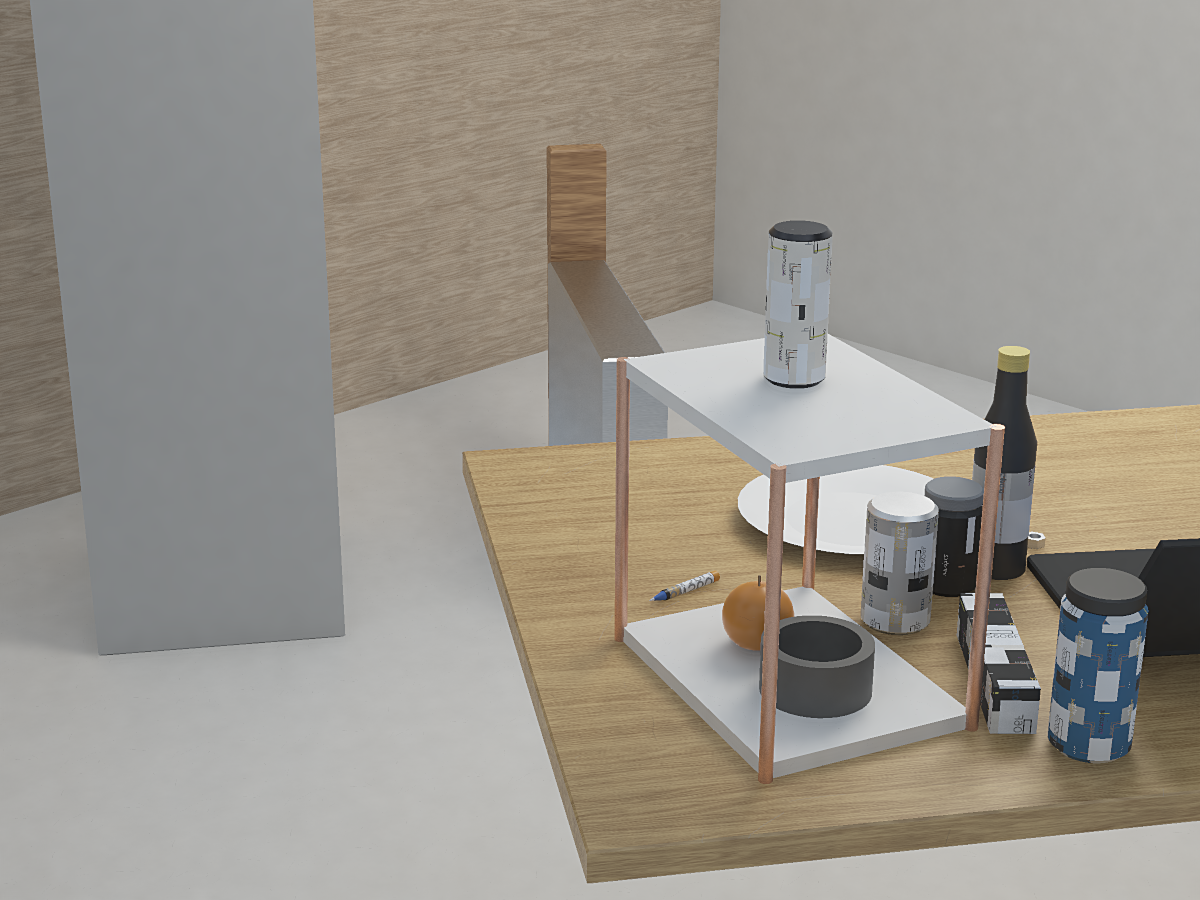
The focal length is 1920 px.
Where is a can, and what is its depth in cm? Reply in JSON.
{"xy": [899, 562], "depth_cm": 177.0}
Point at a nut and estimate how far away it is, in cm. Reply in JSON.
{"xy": [1036, 540], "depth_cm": 197.8}
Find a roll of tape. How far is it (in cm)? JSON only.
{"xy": [822, 680], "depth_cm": 161.4}
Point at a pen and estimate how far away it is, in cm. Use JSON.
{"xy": [687, 586], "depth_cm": 187.8}
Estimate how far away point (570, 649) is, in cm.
177.3
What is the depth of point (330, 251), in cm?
436.0
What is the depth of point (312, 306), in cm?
321.6
